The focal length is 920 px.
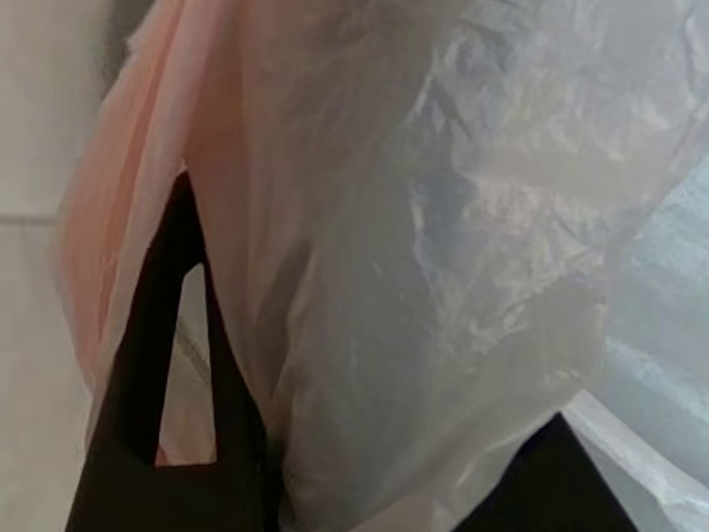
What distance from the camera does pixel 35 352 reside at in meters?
0.38

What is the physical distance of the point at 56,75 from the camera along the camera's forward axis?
334 millimetres

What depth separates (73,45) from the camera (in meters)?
0.33

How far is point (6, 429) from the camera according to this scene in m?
0.39

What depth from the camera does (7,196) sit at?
34.5 cm
